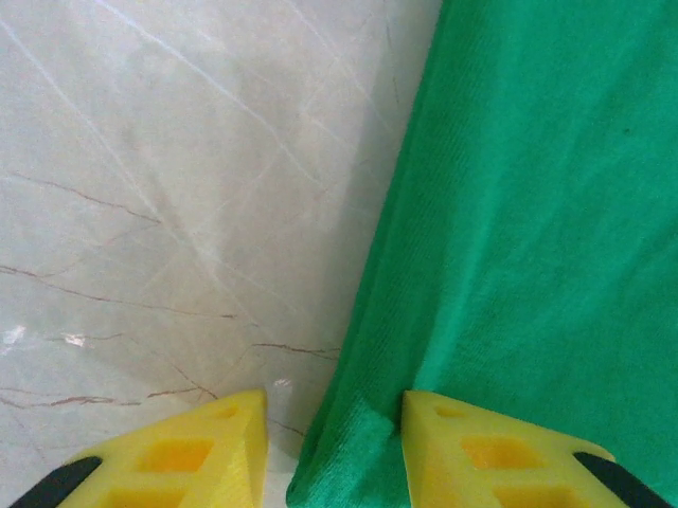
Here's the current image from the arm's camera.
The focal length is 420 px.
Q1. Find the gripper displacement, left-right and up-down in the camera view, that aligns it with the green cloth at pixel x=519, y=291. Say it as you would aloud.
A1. Four centimetres to the right, two centimetres up

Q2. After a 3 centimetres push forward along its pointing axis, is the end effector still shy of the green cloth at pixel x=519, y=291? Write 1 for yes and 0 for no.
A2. 0

